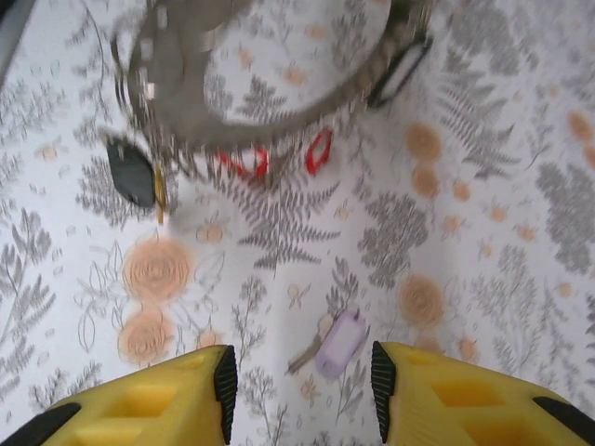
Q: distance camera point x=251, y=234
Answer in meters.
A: Depth: 0.255 m.
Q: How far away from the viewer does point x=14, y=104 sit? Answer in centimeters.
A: 22.9 cm or so.
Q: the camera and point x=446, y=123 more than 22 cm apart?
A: yes
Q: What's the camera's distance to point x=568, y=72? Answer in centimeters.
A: 45.2 cm.
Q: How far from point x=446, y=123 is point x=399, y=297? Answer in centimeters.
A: 18.4 cm
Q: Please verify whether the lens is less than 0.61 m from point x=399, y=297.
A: yes
